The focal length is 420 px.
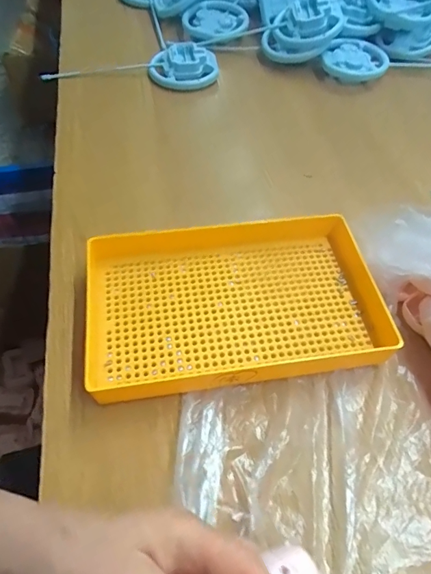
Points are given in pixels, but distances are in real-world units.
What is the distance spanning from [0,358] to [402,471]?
82.2cm

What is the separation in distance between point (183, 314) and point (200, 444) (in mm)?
113

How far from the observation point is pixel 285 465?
30.6 centimetres

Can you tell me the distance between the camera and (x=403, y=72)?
0.66 m

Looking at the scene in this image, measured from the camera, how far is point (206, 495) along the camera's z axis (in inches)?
11.18

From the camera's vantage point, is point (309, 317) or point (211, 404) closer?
point (211, 404)

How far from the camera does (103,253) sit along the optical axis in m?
0.39

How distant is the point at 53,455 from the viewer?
0.31 metres

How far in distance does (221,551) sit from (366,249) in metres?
0.27

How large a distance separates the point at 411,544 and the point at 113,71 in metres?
0.66

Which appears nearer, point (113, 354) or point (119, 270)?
point (113, 354)

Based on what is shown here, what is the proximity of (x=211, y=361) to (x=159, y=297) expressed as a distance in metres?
0.08

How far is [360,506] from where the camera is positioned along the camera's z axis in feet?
0.97

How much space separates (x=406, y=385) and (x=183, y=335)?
18.8 cm

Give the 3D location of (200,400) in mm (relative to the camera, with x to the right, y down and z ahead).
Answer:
(-11, 88, 324)

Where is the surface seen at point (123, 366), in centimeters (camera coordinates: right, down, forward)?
(-7.4, 6.4, 33.8)

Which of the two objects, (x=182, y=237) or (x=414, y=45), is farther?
(x=414, y=45)

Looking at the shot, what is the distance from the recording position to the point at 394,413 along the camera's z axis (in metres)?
0.33

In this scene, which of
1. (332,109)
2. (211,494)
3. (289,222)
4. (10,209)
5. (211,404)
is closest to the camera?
(211,494)

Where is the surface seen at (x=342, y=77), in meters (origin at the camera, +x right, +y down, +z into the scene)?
(0.192, -0.318, 0.633)

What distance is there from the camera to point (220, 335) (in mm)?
356

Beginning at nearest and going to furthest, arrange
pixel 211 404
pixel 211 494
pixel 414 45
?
pixel 211 494, pixel 211 404, pixel 414 45

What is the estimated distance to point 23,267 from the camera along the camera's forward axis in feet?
2.27
